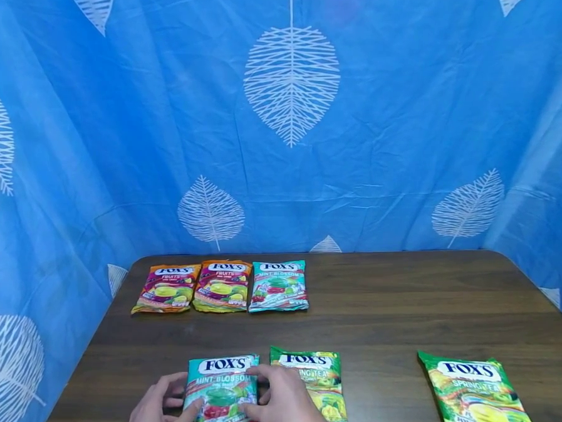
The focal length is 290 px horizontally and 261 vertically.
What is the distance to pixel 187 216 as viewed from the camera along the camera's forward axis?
0.705 metres

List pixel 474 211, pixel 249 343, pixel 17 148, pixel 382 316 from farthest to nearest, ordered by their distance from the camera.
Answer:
1. pixel 474 211
2. pixel 382 316
3. pixel 249 343
4. pixel 17 148

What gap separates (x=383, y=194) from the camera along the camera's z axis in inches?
27.06

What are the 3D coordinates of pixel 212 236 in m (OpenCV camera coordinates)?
(-0.182, 0.075, 0.763)

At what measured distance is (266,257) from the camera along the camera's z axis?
2.790ft

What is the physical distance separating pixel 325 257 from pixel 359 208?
7.35 inches

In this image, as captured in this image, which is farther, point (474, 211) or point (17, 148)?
point (474, 211)

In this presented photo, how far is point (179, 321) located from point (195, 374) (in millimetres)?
145

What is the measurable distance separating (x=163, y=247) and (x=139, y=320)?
0.725ft

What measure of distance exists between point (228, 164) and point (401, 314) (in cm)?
52.2

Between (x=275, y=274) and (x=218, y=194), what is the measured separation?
0.256 m

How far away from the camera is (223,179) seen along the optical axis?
0.648 metres

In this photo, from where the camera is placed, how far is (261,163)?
2.061ft

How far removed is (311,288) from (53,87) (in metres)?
0.687

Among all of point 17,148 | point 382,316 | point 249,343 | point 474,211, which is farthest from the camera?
point 474,211

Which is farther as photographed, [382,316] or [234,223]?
[234,223]

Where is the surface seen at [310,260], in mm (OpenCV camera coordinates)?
(77, 147, 800)

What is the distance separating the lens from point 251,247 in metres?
0.813

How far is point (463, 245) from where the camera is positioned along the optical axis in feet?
2.717

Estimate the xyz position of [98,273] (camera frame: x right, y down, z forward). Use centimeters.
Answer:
(-41.1, 15.8, 63.8)

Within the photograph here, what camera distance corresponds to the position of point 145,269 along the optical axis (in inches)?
30.28

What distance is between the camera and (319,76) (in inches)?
19.95

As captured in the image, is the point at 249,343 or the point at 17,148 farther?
the point at 249,343
